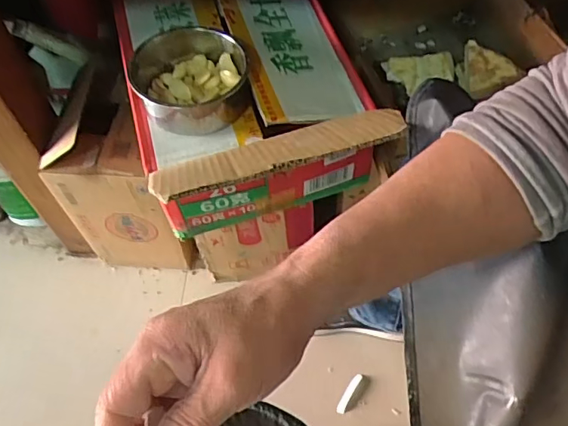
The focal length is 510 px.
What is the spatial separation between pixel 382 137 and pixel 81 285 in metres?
0.697

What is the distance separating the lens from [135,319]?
887 millimetres

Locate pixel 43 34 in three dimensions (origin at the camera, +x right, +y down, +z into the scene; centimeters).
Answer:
(-44.1, -32.7, 94.4)

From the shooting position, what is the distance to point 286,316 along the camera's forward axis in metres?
0.275

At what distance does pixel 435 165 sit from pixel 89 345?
28.74 inches

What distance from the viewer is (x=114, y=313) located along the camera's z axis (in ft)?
2.946

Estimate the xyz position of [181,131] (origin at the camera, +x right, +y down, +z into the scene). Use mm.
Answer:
(-111, -88, 559)

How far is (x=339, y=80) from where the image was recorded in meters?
0.583

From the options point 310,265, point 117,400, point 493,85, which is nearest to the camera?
point 117,400

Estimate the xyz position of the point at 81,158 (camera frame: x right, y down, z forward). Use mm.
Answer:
(-289, -78, 734)

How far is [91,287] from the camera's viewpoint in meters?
0.928

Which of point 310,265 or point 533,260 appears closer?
point 310,265

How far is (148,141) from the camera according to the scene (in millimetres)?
548

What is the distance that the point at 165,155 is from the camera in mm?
546

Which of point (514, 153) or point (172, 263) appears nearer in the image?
point (514, 153)

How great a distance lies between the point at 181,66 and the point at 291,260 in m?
0.375

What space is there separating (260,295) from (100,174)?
20.28 inches

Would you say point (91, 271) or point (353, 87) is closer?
point (353, 87)

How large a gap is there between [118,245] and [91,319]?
0.140m

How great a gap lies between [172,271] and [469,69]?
0.591 m

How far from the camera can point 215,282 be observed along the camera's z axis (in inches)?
36.52

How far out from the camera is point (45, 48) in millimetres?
947

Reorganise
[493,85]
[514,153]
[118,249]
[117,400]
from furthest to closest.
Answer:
[118,249], [493,85], [514,153], [117,400]
